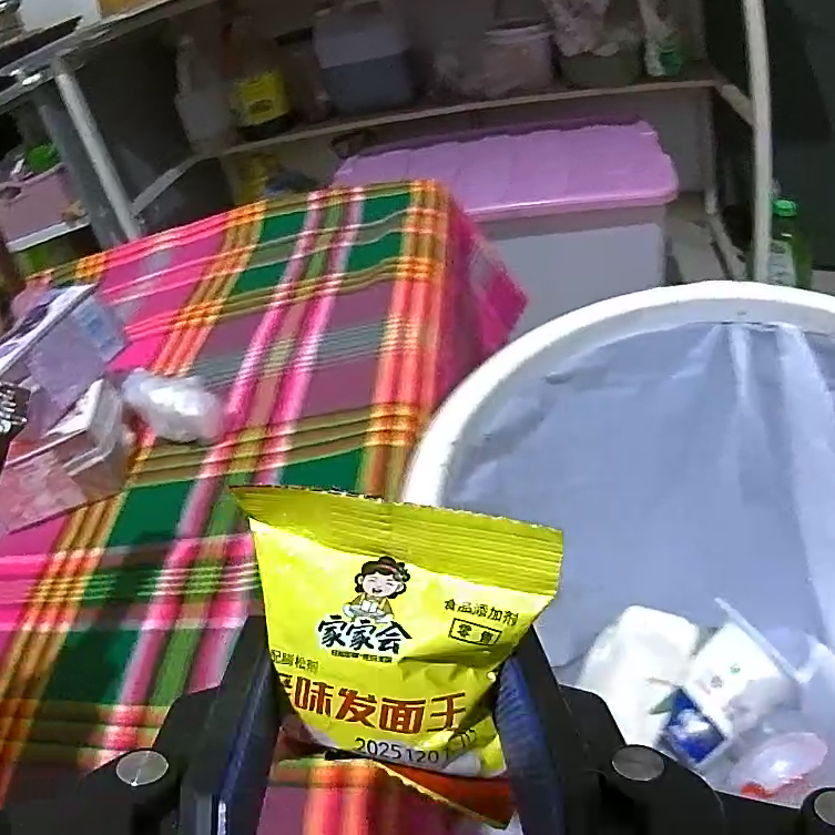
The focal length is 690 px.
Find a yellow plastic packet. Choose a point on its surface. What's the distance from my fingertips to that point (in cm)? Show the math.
Where the fingertips would meet: pixel (388, 657), depth ≈ 12.9 cm
Yellow plastic packet: pixel (404, 621), depth ≈ 9.9 cm
Ahead = object depth - fingertip depth = 9.9 - 12.9 = -3.0 cm
Right of the fingertips ≈ 0.2 cm
Down from the fingertips ≈ -1.4 cm
Distance = sqrt(ahead^2 + right^2 + down^2) = sqrt((-3.0)^2 + 0.2^2 + (-1.4)^2) = 3.3 cm
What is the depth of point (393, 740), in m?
0.101
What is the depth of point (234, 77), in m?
1.097
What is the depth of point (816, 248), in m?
1.068
